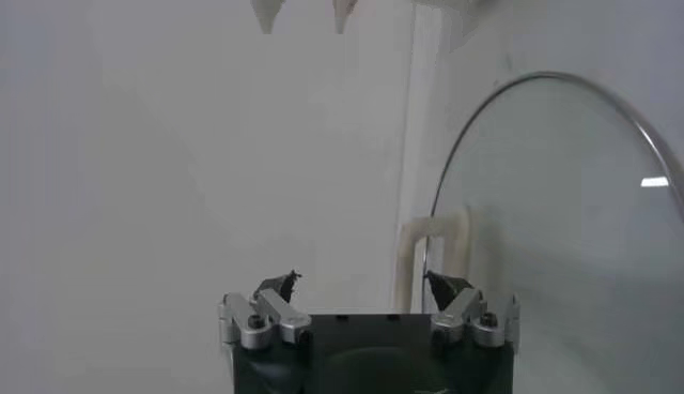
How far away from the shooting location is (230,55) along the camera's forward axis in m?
0.524

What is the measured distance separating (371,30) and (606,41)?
17.36 inches

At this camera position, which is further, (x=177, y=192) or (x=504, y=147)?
(x=177, y=192)

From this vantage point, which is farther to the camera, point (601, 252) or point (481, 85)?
point (481, 85)

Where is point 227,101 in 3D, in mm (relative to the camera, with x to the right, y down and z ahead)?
(-175, -145, 525)

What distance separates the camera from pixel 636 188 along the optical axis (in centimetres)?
13.9

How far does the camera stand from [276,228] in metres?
0.540

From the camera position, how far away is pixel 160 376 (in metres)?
0.519

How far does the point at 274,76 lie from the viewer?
53.5cm

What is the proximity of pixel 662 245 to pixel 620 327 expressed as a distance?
3.8cm

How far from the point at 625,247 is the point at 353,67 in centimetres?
47.3

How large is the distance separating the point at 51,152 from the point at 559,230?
611 mm

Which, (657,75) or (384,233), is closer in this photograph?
(657,75)

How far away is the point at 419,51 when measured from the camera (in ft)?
1.619

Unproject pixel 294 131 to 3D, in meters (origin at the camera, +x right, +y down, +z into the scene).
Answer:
(-0.076, -0.103, 0.541)

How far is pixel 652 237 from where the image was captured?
5.19 inches

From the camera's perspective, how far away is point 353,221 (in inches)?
21.74

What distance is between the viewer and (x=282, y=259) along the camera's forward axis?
541mm

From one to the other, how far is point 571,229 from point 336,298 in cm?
42.3

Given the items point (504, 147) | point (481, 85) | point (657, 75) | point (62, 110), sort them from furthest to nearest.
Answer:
point (62, 110) → point (481, 85) → point (504, 147) → point (657, 75)

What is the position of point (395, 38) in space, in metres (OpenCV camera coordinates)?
(0.082, -0.252, 0.552)

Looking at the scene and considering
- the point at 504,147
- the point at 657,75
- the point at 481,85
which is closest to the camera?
the point at 657,75

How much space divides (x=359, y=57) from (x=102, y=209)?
1.452 feet
